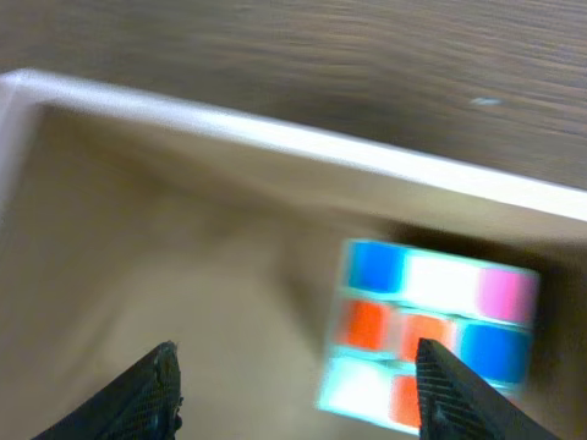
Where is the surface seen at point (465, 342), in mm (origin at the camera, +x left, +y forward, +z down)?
(-54, 126, 39)

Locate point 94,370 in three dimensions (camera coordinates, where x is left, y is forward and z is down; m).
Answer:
(0.097, 0.191, 0.074)

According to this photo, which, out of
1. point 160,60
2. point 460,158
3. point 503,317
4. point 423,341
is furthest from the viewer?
point 160,60

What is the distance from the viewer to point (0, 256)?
0.124m

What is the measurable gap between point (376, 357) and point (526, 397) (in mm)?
83

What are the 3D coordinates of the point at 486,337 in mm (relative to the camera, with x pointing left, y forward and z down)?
(-60, 125, 37)

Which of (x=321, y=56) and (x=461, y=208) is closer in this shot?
(x=461, y=208)

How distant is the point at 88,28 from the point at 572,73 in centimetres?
26.8

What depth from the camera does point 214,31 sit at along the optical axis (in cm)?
22.5

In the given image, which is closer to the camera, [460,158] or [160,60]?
[460,158]

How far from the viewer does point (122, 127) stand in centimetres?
12.4

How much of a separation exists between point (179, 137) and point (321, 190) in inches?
1.91

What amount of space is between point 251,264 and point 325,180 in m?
0.086

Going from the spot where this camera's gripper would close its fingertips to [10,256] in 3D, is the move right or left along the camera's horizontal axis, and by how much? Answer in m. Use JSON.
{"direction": "left", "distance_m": 0.091}

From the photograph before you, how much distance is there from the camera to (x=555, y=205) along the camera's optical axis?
0.294 feet

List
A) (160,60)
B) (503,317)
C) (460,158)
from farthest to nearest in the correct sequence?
(160,60), (460,158), (503,317)

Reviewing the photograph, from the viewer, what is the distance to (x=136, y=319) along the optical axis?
0.197 metres

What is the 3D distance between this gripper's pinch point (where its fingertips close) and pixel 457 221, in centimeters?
6.9

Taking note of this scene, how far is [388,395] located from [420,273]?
0.043 metres

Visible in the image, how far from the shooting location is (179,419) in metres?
0.185

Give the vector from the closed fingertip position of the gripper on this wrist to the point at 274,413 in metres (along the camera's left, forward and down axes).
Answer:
(0.007, 0.086, 0.054)

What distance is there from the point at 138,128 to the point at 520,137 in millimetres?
173

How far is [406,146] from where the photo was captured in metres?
0.198

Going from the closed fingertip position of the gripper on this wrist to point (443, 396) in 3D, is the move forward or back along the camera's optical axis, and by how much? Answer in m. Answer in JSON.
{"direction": "back", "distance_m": 0.020}

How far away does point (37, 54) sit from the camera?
23.7cm

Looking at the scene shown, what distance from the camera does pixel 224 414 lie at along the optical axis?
0.602 ft

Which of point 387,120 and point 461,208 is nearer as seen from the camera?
point 461,208
